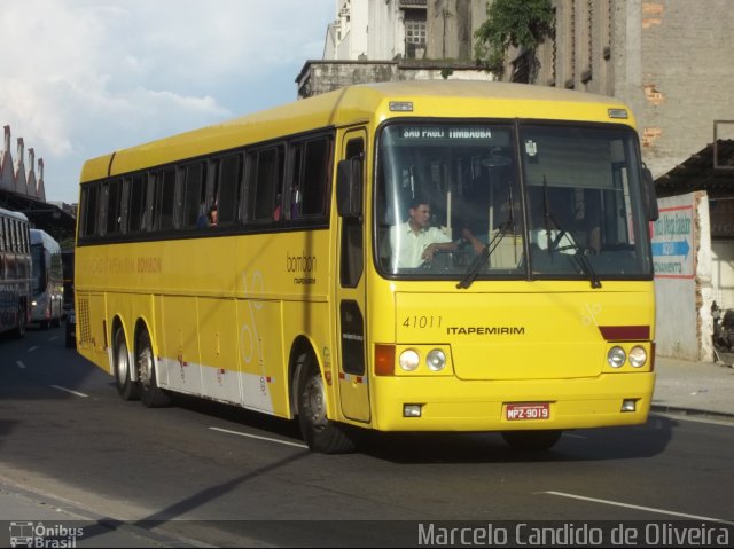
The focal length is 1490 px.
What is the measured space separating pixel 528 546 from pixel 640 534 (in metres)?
0.91

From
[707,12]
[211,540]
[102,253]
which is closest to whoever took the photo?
[211,540]

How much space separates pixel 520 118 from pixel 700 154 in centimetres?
1593

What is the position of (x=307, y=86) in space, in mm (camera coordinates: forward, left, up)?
(47406, 1877, 5978)

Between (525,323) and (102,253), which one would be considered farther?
(102,253)

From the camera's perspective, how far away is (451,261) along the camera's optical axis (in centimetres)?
1256

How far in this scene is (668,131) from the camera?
114 feet

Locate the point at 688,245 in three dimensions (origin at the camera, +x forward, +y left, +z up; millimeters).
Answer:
(29656, -6396, 570)

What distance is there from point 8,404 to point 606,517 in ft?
39.1

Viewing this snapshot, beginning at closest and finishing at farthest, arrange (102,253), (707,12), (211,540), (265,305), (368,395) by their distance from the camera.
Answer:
(211,540), (368,395), (265,305), (102,253), (707,12)

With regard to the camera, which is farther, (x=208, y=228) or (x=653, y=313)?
(x=208, y=228)

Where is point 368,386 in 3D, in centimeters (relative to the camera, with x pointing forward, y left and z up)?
(1256, -1, -95)

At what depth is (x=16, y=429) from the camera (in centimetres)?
1680

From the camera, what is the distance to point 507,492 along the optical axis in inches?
458

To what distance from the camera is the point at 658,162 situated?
34.7 meters

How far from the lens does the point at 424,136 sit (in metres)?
12.8

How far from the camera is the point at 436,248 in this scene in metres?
12.6

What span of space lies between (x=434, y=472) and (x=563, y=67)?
1069 inches

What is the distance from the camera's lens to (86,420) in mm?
17922

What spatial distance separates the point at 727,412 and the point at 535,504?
9603 mm

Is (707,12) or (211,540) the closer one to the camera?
(211,540)

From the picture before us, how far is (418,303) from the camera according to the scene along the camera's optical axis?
12398mm

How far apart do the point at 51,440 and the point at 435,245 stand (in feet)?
17.3
